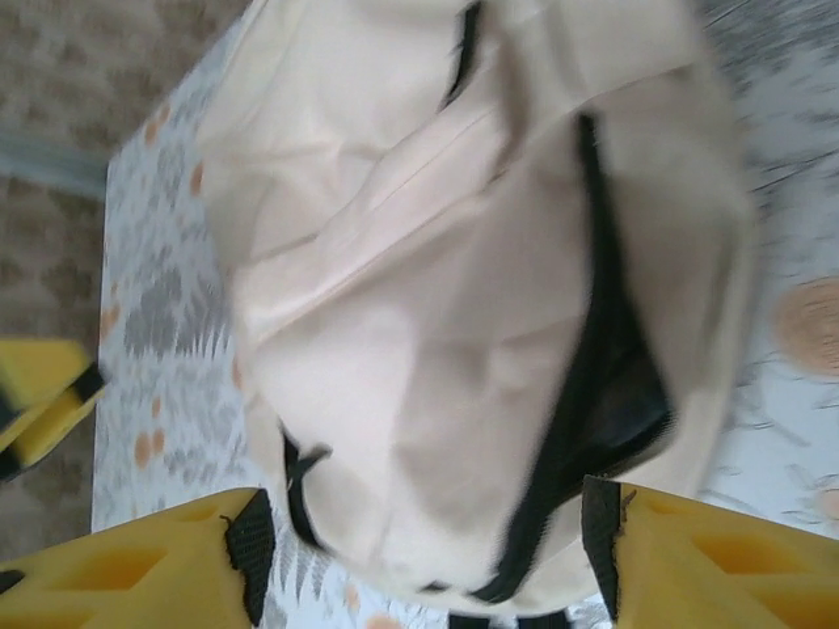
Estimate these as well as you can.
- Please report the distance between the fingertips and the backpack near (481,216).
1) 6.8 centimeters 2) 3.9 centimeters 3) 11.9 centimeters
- 3
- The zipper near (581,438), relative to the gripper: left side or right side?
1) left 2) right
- 2
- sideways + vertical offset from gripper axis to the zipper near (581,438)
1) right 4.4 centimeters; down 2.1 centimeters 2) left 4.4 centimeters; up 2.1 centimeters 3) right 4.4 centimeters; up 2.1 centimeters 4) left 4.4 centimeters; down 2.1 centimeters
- 1
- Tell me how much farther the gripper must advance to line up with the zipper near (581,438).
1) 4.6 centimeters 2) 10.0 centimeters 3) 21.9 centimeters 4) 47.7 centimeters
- 1
